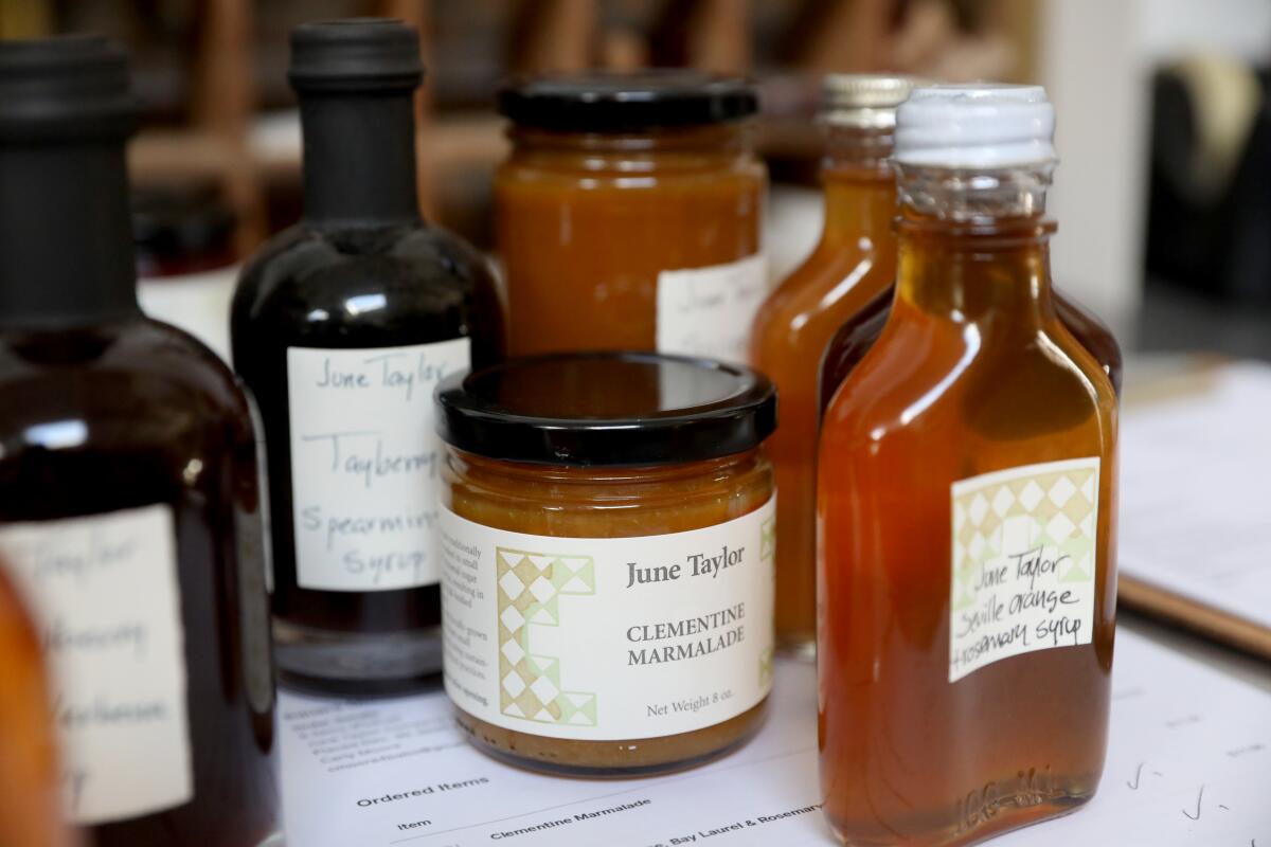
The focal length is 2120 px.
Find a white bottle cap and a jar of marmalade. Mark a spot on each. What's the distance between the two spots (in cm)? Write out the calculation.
White bottle cap: at (977, 126), depth ≈ 41.9 cm
Jar of marmalade: at (609, 558), depth ≈ 46.4 cm
Offset across the image ≈ 11.5 cm
Depth offset = 46.4 − 41.9 = 4.5 cm
Straight-line distance = √(offset across the image² + depth offset²) = √(11.5² + 4.5²) = 12.3 cm
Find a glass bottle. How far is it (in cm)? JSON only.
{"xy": [357, 368], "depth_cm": 50.9}
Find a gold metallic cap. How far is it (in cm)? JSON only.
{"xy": [863, 100], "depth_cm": 51.2}
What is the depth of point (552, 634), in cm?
47.0
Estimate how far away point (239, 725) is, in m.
0.436
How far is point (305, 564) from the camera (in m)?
0.522
